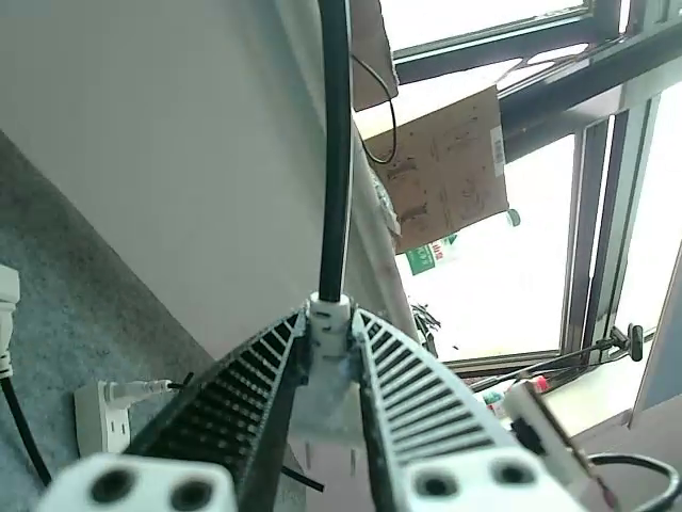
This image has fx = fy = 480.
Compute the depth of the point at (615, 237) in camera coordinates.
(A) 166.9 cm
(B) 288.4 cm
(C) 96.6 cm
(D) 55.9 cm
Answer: (A)
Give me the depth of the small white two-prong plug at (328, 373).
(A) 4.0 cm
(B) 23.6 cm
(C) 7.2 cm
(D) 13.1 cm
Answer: (D)
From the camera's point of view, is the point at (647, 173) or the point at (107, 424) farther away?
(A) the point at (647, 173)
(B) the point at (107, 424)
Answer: (A)
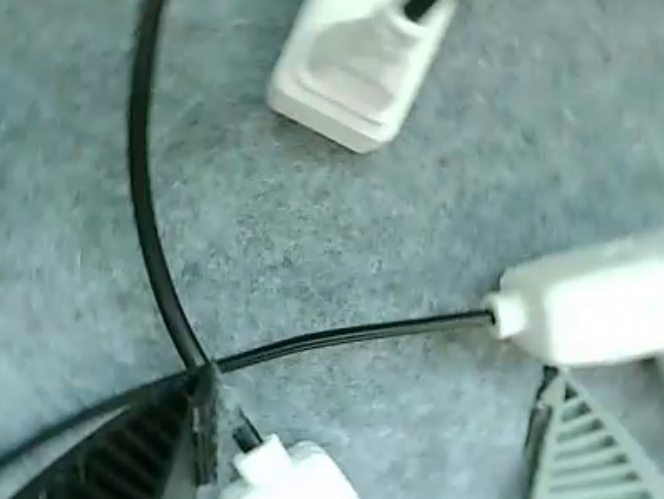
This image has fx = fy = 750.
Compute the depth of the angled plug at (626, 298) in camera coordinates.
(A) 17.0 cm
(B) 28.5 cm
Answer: (A)
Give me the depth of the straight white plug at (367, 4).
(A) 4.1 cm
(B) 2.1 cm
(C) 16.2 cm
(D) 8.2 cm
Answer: (C)
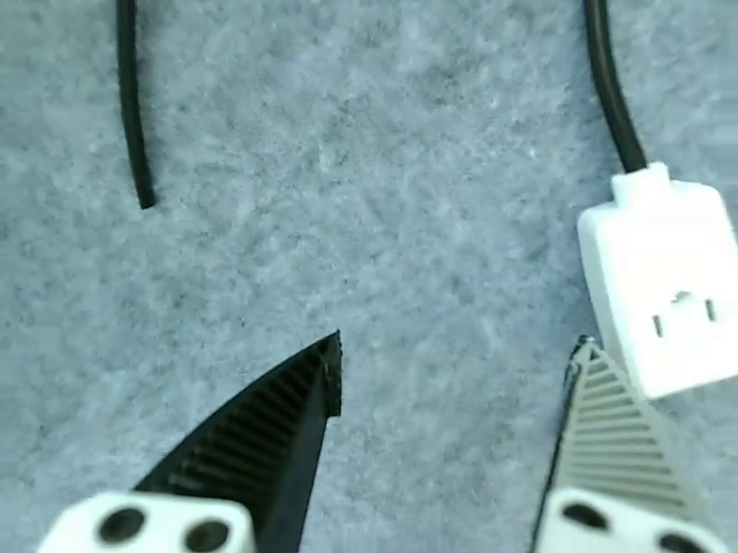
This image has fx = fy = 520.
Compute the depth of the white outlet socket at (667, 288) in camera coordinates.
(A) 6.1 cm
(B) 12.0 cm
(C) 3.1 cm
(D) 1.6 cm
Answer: (B)
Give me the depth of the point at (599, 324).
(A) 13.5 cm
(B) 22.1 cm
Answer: (A)
